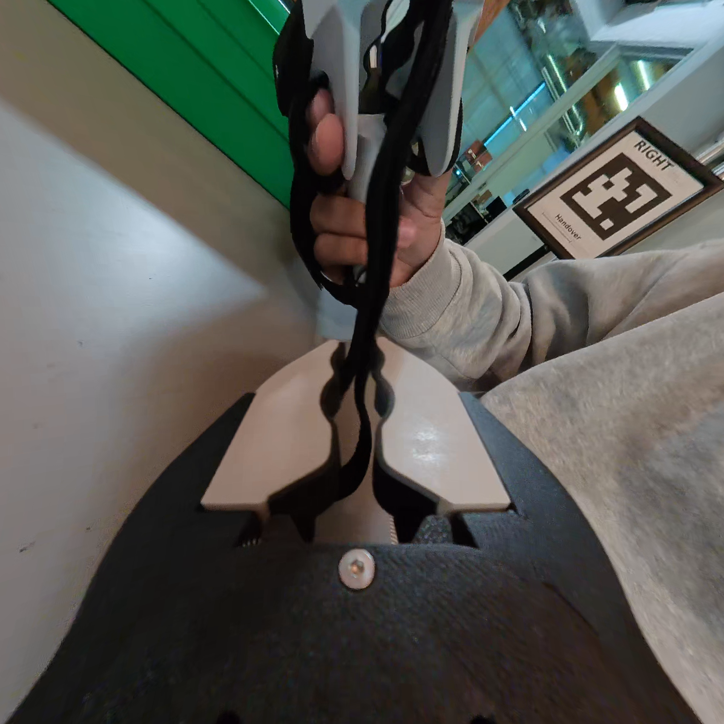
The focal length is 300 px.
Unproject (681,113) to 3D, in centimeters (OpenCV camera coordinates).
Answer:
(229.0, -177.9, 217.6)

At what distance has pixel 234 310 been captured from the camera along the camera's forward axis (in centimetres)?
19.0

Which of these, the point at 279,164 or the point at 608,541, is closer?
the point at 608,541

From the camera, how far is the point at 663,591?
19.4 cm

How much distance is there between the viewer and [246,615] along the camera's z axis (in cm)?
4.5

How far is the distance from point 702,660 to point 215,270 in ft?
1.204

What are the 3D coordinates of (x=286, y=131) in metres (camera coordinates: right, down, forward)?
(-0.066, -0.200, 0.264)

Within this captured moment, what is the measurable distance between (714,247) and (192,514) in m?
0.432

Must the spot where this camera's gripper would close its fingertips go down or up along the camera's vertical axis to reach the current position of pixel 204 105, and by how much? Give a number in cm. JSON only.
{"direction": "up", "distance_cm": 20.8}

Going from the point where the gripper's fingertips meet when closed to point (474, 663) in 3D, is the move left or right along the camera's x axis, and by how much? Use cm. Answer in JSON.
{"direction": "right", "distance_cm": 1.6}

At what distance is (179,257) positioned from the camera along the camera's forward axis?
182mm

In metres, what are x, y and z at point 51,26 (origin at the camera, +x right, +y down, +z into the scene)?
(-0.217, -0.234, 0.212)

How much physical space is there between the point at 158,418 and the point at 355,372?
0.086m

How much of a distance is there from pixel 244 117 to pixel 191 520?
320 mm

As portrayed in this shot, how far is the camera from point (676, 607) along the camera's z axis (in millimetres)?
187

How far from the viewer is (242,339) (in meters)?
0.182

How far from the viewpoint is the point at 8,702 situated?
73 millimetres

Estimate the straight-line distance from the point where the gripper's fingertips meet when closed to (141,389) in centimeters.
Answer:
9.6

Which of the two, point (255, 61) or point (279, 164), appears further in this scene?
point (279, 164)

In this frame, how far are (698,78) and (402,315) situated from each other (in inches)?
135.16

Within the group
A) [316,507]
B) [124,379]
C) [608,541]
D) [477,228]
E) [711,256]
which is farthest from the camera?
[477,228]

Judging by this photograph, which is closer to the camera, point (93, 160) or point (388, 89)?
point (388, 89)

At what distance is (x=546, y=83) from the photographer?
174.75 inches

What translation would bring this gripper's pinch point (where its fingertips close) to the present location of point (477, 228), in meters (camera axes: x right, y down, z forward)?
(1.884, -2.175, 4.819)

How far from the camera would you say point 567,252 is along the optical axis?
0.722 m

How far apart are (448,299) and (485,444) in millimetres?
214

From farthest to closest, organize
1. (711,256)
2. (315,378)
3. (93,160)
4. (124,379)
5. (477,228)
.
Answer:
1. (477,228)
2. (711,256)
3. (93,160)
4. (124,379)
5. (315,378)
